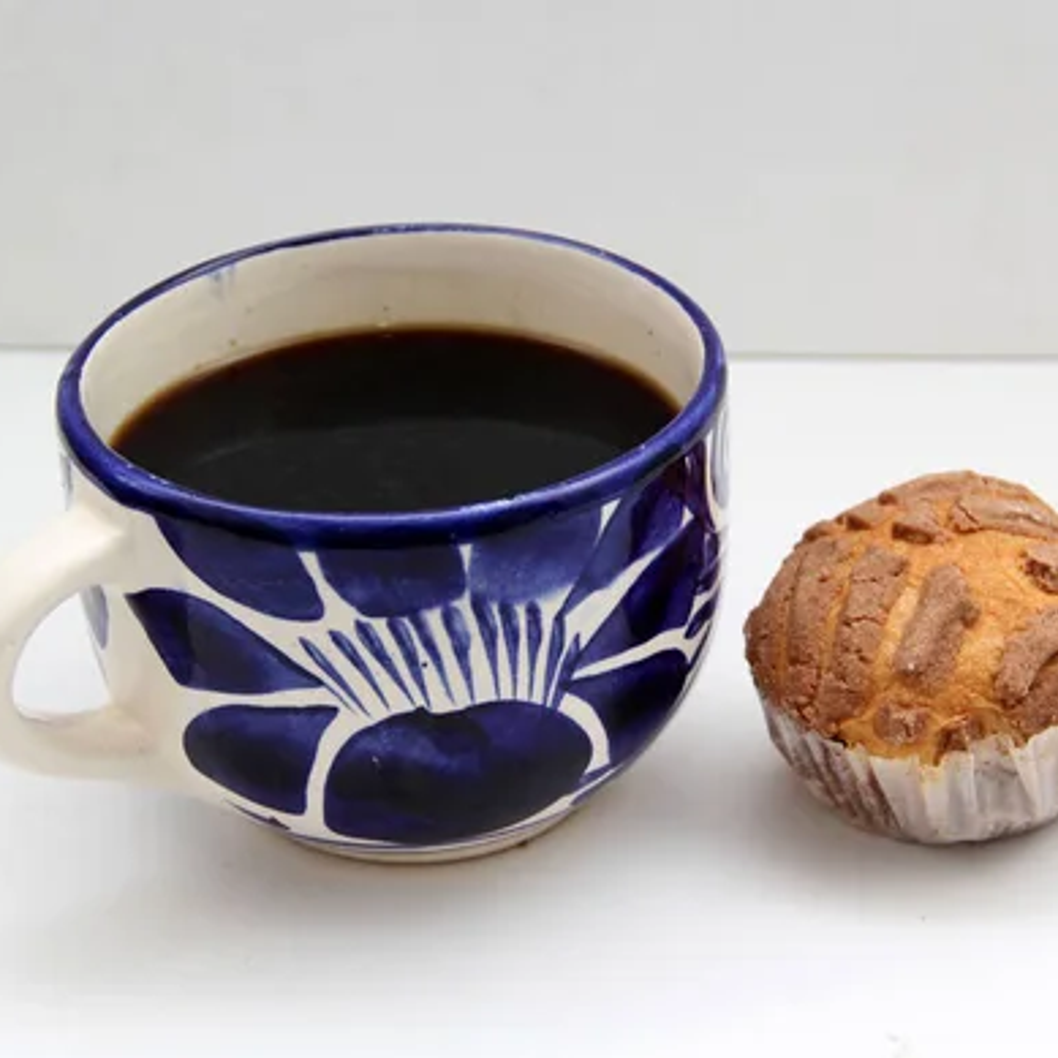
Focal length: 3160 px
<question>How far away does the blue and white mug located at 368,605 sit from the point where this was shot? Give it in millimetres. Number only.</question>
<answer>493</answer>
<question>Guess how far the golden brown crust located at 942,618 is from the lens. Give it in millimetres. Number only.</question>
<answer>529</answer>
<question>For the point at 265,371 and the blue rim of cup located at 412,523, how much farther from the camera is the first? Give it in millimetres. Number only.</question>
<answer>78</answer>
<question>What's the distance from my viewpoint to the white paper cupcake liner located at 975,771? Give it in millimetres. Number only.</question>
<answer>530</answer>
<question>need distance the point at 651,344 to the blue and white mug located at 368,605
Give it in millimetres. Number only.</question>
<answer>84</answer>
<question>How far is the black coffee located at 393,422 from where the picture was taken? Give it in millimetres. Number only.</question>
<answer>549</answer>
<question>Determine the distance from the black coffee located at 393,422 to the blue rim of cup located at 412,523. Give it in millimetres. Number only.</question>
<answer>66</answer>
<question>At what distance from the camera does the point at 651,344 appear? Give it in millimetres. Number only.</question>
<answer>549</answer>
